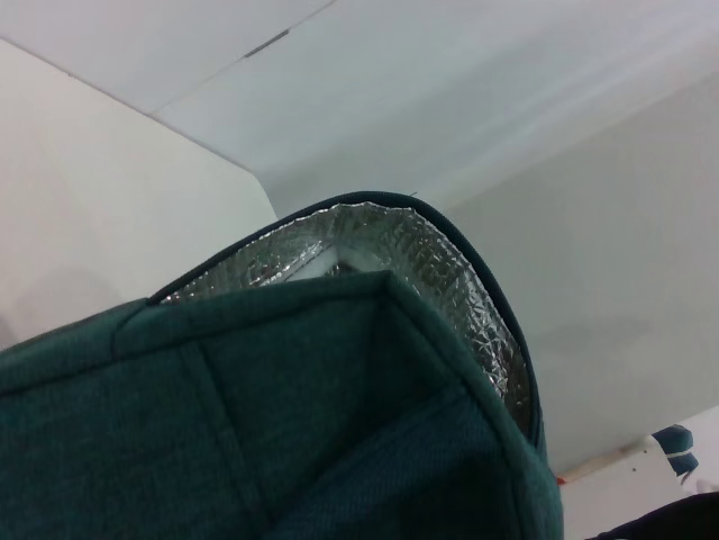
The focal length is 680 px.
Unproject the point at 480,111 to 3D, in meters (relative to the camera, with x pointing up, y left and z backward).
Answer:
(0.222, -0.176, -0.946)

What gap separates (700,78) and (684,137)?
0.118 meters

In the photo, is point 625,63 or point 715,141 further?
point 715,141

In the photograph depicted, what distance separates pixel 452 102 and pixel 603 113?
19.83 inches

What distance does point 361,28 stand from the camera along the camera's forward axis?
23.47 inches

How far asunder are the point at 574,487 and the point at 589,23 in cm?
101.6

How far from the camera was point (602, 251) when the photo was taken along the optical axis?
4.609 ft

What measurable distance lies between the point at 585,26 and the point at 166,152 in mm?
519

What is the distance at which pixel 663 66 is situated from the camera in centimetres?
111.1

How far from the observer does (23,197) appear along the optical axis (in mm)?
366

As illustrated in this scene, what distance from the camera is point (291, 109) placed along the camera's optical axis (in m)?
0.692

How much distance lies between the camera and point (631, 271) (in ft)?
4.603

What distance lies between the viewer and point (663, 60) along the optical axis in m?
1.075

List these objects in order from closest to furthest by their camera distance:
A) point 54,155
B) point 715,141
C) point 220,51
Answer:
point 54,155
point 220,51
point 715,141

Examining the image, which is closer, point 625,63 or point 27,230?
point 27,230

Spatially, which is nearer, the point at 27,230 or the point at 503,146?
the point at 27,230

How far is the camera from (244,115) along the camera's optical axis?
2.164 feet

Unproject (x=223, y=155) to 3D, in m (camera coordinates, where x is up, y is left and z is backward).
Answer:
(0.125, 0.138, -0.730)

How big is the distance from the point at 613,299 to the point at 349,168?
2.458 ft

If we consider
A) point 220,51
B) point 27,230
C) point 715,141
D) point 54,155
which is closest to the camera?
point 27,230

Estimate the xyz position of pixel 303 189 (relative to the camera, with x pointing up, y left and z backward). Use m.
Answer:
(0.115, 0.067, -0.942)

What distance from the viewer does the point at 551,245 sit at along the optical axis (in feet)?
4.640

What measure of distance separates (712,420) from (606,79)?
86.8 cm
